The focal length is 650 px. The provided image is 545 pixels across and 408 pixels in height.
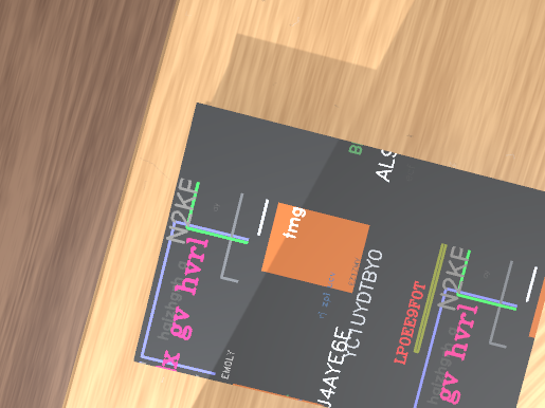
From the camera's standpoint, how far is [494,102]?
308 mm

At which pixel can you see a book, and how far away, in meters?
(350,277), 0.290 meters

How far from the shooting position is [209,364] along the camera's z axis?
0.959 feet

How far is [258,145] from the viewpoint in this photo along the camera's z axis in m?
0.288

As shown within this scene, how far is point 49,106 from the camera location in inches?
40.96

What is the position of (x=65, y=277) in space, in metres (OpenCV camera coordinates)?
(-0.327, 0.116, 1.050)

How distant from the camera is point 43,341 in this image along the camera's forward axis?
105.4 centimetres

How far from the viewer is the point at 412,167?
28.7 cm

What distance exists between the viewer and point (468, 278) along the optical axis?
28.9 cm

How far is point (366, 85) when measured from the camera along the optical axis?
0.309m

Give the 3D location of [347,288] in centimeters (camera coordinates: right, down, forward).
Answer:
(3.4, 3.8, 29.0)
